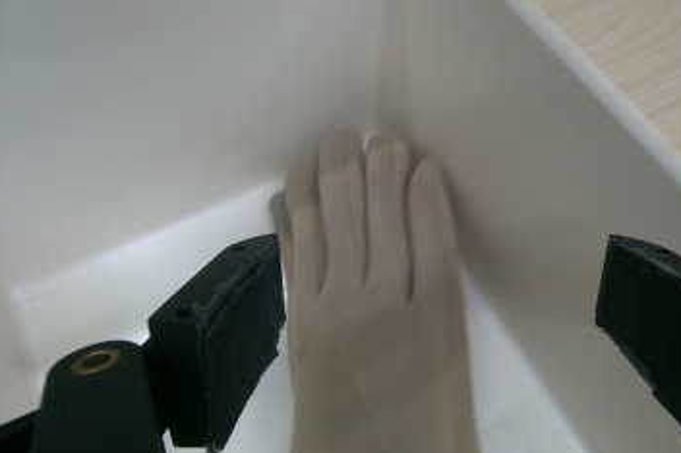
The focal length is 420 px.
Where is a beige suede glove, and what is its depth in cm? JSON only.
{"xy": [368, 244], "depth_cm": 22.7}
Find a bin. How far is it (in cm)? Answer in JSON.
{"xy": [167, 99], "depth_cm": 18.2}
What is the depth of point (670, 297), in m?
0.076
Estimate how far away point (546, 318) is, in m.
0.205
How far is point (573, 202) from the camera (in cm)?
16.9
